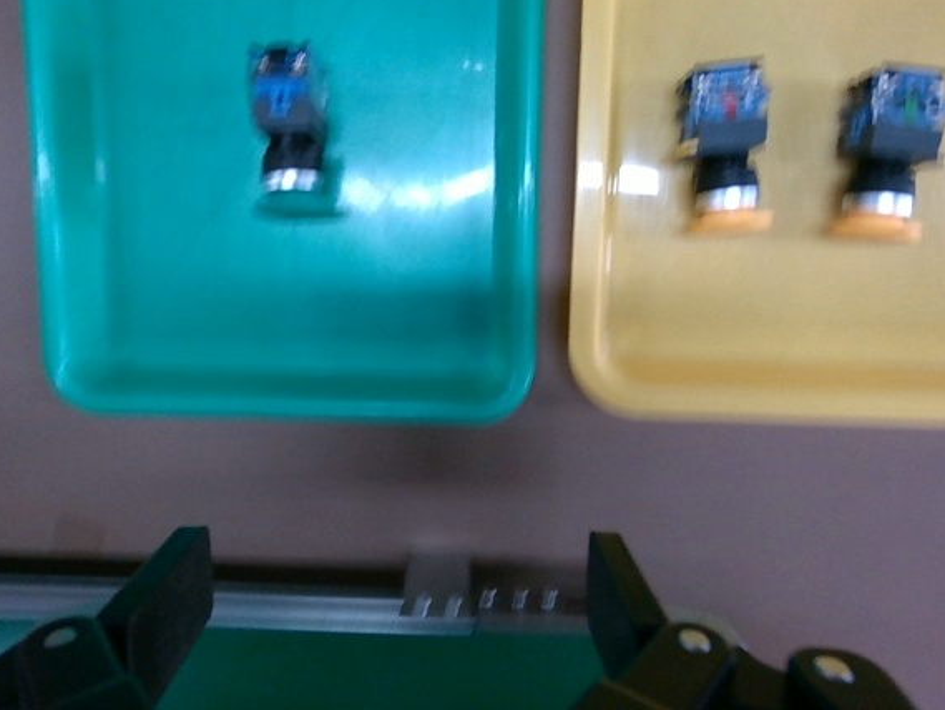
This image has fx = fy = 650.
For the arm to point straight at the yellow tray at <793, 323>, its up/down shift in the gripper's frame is 0.03 meters up.
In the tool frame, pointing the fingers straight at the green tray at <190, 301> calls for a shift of 0.13 meters to the left and 0.04 meters up.
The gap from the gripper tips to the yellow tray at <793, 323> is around 0.27 meters.
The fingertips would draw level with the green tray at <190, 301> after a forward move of 0.19 meters.
